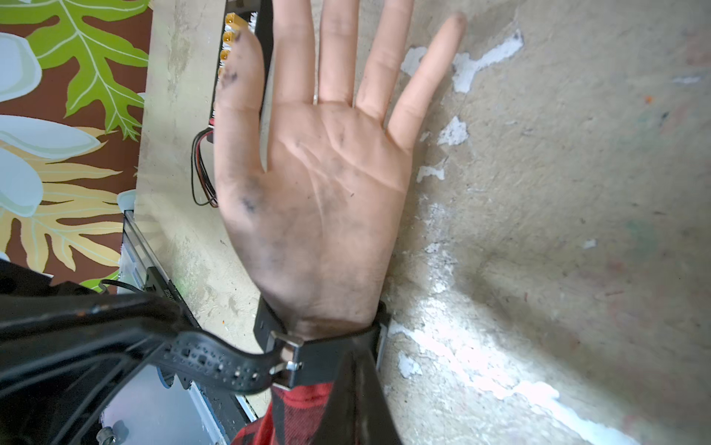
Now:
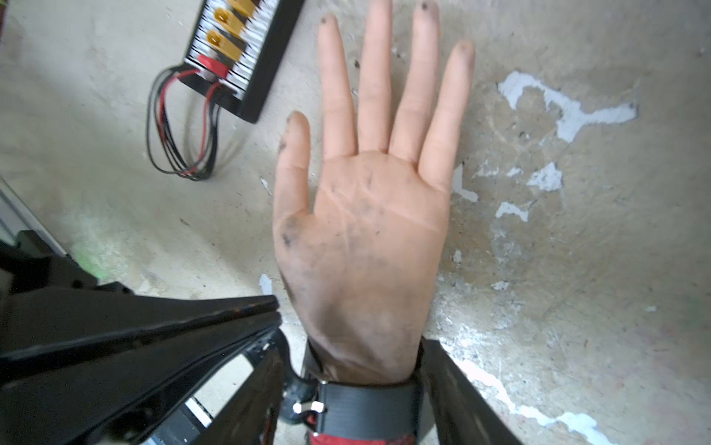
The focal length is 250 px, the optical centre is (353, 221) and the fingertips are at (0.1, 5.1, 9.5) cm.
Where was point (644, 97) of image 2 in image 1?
[527, 23]
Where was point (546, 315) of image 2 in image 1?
[479, 271]
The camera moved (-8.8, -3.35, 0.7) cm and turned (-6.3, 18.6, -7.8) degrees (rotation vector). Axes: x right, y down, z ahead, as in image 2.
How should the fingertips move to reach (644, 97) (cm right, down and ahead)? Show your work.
Match in image 1: (527, 23)
Lens distortion: small
With the camera's turn undone = (527, 23) rotated by (6.3, -18.6, 7.8) degrees = (458, 33)
Disparity in x = 458 - 644 = -186 px
Pixels from centre = 458 - 353 = 105 px
Depth = (focal length * move right - pixels from centre * move ahead) / disparity = (250 * (-8.8) - 105 * 0.7) / (-186) = (-2200 - 73.5) / (-186) = -2273.5 / (-186) = 12.2 cm
Right of the camera: about 14.3 cm
Down from the camera: about -5.7 cm
Offset = (right, down, depth) - fingertips = (14.3, -5.7, 12.2) - (0.1, 5.1, 9.5) = (14.2, -10.8, 2.7) cm
If I closed now, would that point be between the fingertips? no
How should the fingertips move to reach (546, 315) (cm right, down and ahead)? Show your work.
Match in image 1: (479, 271)
Lens distortion: small
With the camera's turn undone = (479, 271) rotated by (6.3, -18.6, 7.8) degrees = (383, 249)
Disparity in x = 383 - 546 = -163 px
Pixels from centre = 383 - 353 = 30 px
Depth = (focal length * move right - pixels from centre * move ahead) / disparity = (250 * (-8.8) - 30 * 0.7) / (-163) = (-2200 - 21) / (-163) = -2221 / (-163) = 13.6 cm
Right of the camera: about 10.5 cm
Down from the camera: about 4.8 cm
Offset = (right, down, depth) - fingertips = (10.5, 4.8, 13.6) - (0.1, 5.1, 9.5) = (10.4, -0.3, 4.1) cm
If I closed now, would that point be between the fingertips? no
